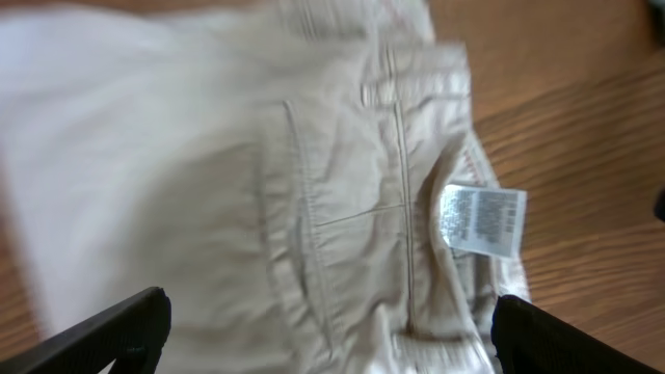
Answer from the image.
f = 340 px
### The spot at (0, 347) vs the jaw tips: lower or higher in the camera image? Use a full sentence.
The spot at (0, 347) is lower in the camera image.

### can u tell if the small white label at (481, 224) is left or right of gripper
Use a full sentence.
To reach the small white label at (481, 224), the hand has to go right.

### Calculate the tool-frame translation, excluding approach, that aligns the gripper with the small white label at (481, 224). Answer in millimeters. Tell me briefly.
Shift 103 millimeters to the right and 54 millimeters down.

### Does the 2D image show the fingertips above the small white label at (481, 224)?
No.

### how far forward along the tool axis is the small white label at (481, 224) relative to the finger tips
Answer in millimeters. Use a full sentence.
The fingertips would draw level with the small white label at (481, 224) after a forward move of 128 millimeters.

